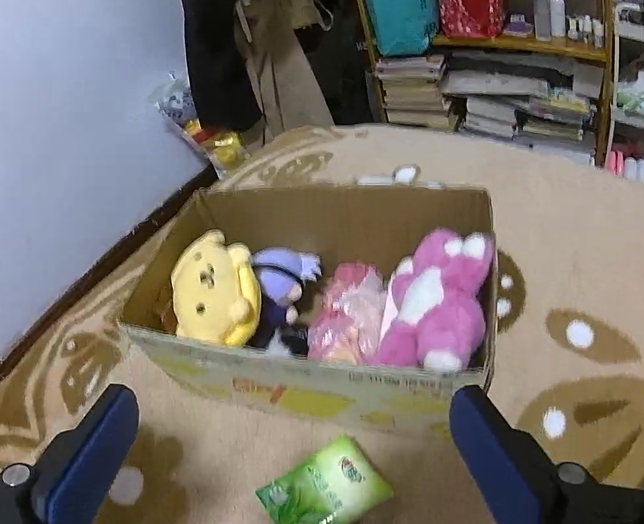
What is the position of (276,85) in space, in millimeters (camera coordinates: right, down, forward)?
(-132, -535, 1148)

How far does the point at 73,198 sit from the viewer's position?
1.060m

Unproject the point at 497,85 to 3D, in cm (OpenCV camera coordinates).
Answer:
(49.5, -49.1, 99.0)

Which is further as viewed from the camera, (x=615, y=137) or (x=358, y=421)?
(x=615, y=137)

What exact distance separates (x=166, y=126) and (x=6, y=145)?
55.0cm

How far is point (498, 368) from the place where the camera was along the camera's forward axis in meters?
0.289

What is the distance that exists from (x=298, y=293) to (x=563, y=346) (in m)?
0.226

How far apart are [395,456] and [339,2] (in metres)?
1.262

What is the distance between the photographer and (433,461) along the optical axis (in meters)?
0.253

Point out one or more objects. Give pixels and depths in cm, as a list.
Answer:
- pink bear plush (438, 300): 22.9 cm
- yellow dog plush (217, 297): 27.7 cm
- green tissue pack (326, 492): 22.8 cm
- cardboard box (316, 390): 24.1 cm
- small purple-haired doll (283, 280): 33.0 cm

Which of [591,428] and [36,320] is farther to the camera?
[36,320]

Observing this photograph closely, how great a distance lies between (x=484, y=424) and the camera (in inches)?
3.47

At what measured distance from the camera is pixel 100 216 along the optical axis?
1.153 metres

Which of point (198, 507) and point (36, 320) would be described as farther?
point (36, 320)

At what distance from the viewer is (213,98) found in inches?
42.90

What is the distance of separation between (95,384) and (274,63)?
1.026 metres

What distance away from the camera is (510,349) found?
298 mm

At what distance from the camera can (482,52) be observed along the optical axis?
0.967 meters
